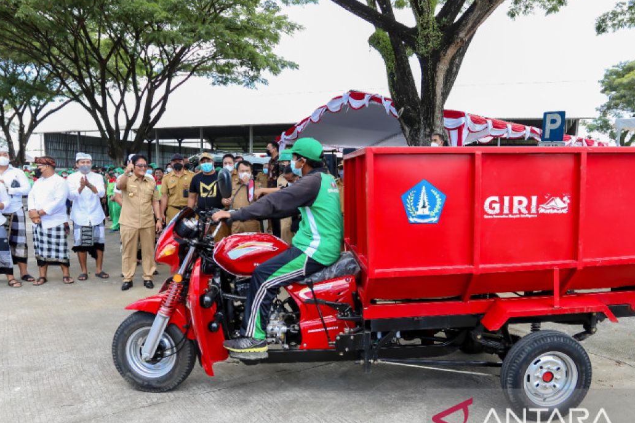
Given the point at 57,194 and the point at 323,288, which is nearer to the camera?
the point at 323,288

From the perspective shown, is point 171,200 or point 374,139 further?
point 374,139

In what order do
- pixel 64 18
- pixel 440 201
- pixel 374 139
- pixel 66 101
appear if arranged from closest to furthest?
pixel 440 201, pixel 64 18, pixel 374 139, pixel 66 101

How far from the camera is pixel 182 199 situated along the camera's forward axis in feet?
26.8

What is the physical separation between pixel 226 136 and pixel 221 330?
2710 centimetres

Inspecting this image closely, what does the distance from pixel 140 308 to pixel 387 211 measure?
74.6 inches

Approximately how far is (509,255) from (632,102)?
103ft

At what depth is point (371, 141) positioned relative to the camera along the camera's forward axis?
16.1 meters

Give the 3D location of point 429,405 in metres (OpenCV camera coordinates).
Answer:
(0.78, 1.35, 3.49)

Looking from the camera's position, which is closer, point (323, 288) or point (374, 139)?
point (323, 288)

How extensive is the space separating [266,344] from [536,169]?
6.78ft

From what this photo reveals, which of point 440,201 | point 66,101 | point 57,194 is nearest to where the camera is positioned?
point 440,201

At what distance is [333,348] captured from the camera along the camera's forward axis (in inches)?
136

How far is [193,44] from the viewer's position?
46.2 feet

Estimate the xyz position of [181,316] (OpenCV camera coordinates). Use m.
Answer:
(-0.97, 0.76, 3.57)

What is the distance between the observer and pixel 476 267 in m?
3.01

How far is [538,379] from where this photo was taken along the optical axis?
3.27 m

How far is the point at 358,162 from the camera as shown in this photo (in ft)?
10.9

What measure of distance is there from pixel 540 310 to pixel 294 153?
6.45ft

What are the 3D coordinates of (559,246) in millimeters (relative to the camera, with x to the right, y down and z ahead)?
(1507, 221, 3128)

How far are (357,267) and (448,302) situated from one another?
65 cm

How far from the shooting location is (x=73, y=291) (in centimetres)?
677

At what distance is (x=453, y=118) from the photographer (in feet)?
39.5
